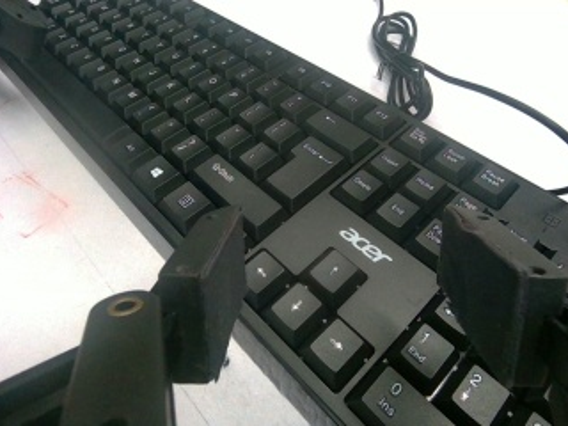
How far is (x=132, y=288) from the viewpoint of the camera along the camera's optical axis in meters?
0.17

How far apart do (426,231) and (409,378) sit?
0.06 m

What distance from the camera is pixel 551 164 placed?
192 mm

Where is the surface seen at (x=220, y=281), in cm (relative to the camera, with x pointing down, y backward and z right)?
(1.4, -7.8, -1.2)

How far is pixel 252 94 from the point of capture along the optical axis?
21.0 centimetres

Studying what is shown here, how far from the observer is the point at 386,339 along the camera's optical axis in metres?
0.13

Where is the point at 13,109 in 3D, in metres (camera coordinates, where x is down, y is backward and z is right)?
(-0.065, -0.249, -0.168)

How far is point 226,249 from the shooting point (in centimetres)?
8.2

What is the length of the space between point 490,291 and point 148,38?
25.5 centimetres

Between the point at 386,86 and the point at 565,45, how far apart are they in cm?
14.4

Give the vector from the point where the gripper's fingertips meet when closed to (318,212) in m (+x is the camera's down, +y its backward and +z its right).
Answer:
(-0.007, -0.049, -0.001)

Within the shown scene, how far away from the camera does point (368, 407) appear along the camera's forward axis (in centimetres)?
11.3

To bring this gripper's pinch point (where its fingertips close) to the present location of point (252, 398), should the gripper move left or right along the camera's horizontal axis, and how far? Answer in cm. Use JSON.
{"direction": "left", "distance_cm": 2.7}

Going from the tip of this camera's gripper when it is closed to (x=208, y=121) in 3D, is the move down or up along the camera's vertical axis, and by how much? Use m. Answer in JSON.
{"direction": "up", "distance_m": 0.052}

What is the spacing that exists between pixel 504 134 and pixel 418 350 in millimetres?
149

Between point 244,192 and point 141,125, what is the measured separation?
0.07m

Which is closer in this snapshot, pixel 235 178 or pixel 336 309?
pixel 336 309

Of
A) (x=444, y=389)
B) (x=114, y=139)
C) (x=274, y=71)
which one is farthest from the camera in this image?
(x=274, y=71)

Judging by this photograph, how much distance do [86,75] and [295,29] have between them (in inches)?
5.85

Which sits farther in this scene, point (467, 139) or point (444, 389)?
point (467, 139)

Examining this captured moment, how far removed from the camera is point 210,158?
18.0cm

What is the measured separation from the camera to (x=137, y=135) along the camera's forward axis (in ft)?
0.64

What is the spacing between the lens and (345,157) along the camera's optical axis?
17.7 centimetres

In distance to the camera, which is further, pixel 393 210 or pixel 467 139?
pixel 467 139

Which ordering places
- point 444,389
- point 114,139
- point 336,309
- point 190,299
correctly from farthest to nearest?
point 114,139 > point 336,309 > point 444,389 > point 190,299

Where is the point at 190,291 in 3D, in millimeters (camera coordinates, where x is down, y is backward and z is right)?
(14, -70, -16)

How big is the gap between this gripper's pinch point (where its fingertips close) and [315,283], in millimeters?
34
